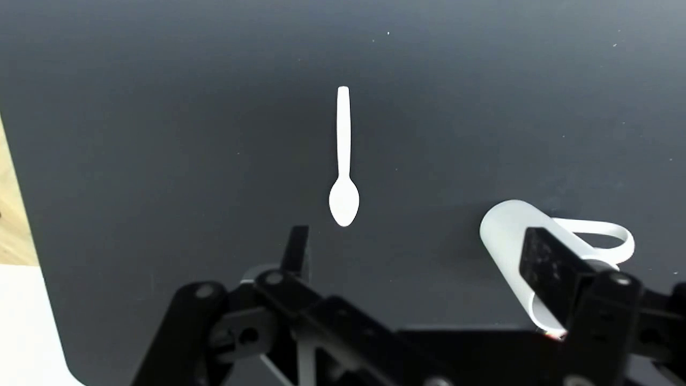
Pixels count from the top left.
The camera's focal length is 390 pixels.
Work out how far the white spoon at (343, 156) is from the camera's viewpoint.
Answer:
Estimated at 407 millimetres.
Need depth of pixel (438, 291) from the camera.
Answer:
It's about 492 millimetres away.
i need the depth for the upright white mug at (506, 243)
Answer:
Roughly 387 millimetres from the viewpoint.
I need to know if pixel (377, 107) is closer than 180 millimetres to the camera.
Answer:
no
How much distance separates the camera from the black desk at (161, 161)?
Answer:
396 millimetres.
